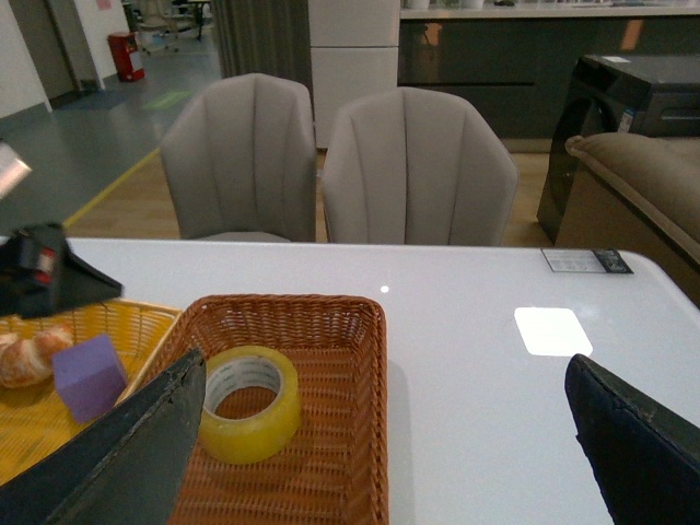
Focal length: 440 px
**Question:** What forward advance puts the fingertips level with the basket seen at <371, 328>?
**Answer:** It's 33.4cm.

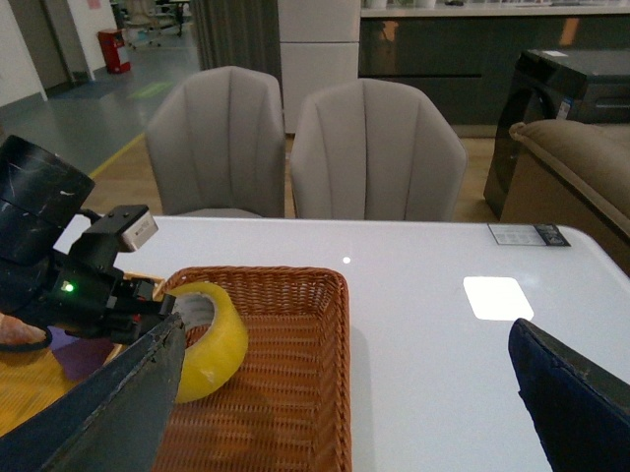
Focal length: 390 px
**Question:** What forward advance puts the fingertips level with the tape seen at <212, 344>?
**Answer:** It's 19.3cm.

